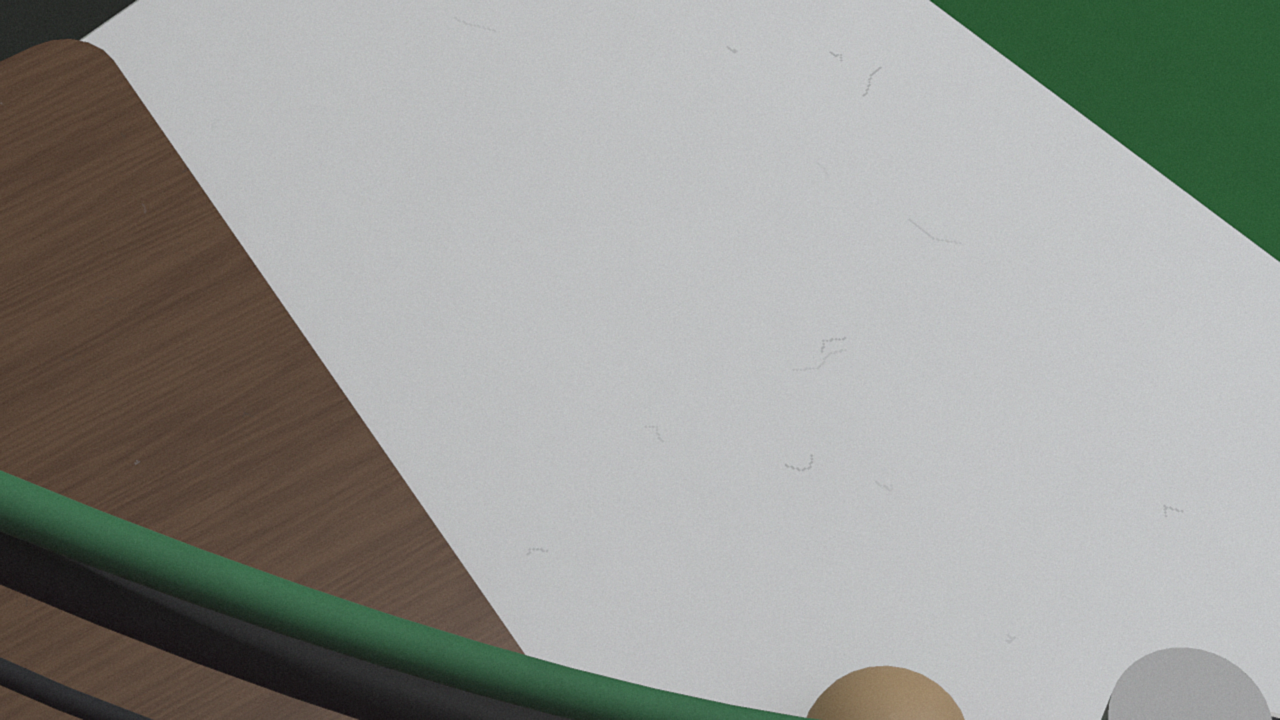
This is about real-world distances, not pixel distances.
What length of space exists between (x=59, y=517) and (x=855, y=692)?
0.260m

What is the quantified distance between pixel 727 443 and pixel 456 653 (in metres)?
0.267

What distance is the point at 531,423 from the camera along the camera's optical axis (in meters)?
0.679

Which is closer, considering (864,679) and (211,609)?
(211,609)

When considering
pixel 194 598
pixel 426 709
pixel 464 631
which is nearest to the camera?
pixel 194 598

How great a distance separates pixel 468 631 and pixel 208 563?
9.94 inches

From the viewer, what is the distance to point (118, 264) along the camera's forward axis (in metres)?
0.700

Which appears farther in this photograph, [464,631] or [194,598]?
[464,631]

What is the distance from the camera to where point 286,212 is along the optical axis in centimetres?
71.2

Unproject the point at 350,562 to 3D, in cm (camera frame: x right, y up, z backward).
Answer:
(-7.2, -5.0, -65.5)

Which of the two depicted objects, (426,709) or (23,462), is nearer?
(426,709)

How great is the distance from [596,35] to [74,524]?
1.267ft

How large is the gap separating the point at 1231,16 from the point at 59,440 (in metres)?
1.200

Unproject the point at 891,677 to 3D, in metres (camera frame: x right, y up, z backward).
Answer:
(0.057, -0.072, -0.603)

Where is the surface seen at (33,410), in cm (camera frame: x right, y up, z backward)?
(-15.5, -1.3, -67.6)

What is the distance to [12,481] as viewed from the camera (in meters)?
0.380

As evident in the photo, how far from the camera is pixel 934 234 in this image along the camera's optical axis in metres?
0.712

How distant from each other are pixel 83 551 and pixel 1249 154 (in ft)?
4.481

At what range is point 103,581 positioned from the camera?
1.312ft

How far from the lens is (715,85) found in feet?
2.420

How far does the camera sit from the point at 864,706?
59.7 centimetres

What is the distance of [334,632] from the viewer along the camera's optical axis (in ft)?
1.335

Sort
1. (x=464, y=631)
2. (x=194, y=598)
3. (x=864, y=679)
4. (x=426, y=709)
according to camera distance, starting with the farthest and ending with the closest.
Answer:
(x=464, y=631) → (x=864, y=679) → (x=426, y=709) → (x=194, y=598)
